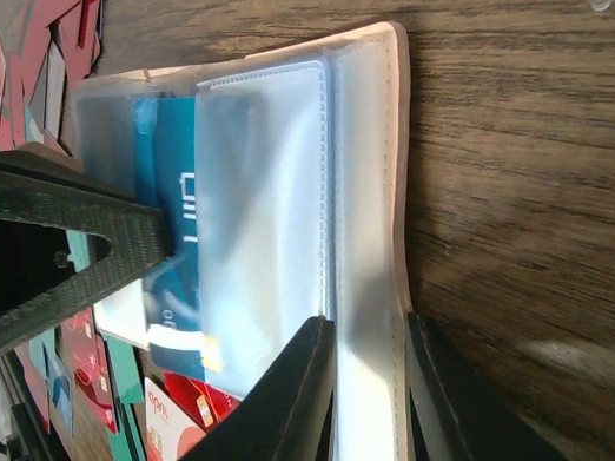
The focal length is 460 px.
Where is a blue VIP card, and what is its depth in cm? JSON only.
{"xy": [164, 119], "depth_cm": 13.7}
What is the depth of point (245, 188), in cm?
11.9
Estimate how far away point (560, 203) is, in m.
0.075
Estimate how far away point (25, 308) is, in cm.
13.0
